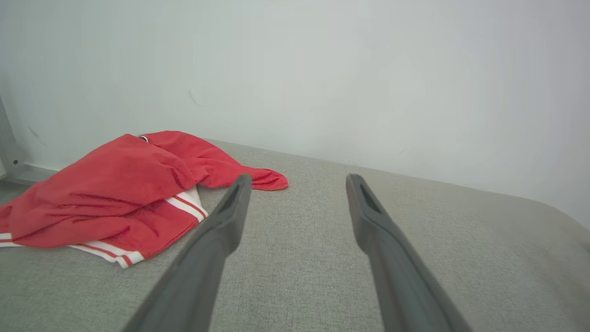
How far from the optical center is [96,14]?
49.0cm

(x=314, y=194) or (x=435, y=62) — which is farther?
(x=435, y=62)

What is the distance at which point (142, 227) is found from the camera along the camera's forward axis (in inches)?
9.14

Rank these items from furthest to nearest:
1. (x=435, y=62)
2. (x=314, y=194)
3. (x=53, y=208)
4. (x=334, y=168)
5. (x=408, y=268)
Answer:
(x=435, y=62)
(x=334, y=168)
(x=314, y=194)
(x=53, y=208)
(x=408, y=268)

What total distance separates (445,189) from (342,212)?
28.5cm

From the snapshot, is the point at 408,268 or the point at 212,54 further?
the point at 212,54

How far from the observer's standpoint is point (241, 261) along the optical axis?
23.8 cm

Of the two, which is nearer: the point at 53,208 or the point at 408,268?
the point at 408,268

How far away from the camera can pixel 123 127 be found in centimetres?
61.8

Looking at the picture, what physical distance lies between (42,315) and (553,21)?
3.186 ft

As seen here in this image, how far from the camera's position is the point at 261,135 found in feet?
2.064

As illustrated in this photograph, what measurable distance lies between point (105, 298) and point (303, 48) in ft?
1.749

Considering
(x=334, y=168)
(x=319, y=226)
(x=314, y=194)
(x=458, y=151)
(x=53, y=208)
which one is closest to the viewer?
(x=53, y=208)

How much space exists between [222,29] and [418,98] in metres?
0.491

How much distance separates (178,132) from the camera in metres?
0.342

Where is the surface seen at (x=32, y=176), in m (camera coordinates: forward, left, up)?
(0.644, 0.745, -0.032)

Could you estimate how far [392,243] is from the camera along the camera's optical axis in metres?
0.070

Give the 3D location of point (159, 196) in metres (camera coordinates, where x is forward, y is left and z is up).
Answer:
(0.258, 0.146, -0.032)

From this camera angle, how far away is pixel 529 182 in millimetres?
710

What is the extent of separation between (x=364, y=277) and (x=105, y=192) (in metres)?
0.267

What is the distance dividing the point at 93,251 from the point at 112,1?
0.547 m

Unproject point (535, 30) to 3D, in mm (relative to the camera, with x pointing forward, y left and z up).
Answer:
(515, -560, 316)

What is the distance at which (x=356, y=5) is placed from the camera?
0.494m
